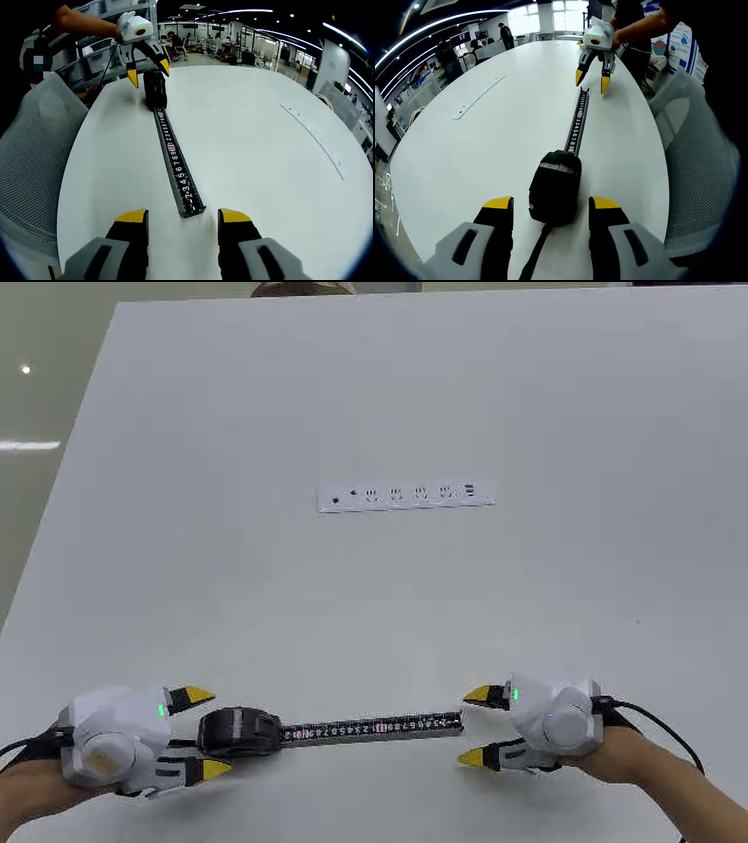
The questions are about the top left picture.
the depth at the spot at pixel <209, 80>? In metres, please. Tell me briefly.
0.433 m, roughly.
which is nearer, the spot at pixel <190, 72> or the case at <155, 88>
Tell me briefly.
The case at <155, 88> is nearer.
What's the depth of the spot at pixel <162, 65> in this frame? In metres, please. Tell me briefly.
Close to 0.280 m.
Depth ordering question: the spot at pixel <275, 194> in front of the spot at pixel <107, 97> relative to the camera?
Yep
